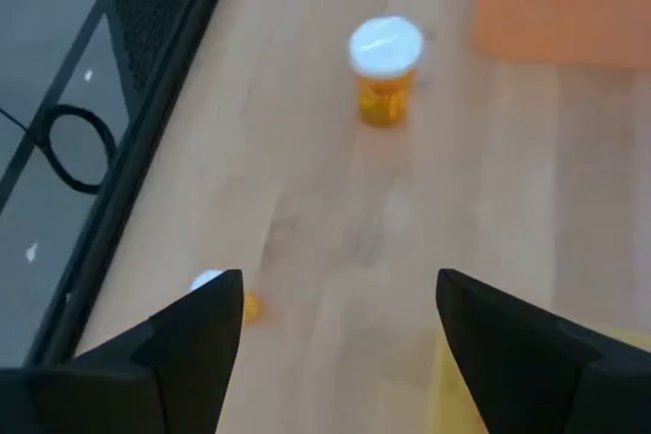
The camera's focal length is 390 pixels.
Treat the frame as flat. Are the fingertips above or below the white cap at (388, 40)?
below
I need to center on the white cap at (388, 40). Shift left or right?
right
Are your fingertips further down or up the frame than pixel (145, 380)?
up
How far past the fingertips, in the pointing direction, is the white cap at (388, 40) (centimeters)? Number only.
17.0
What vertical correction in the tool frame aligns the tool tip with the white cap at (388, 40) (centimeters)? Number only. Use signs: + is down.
-7.9
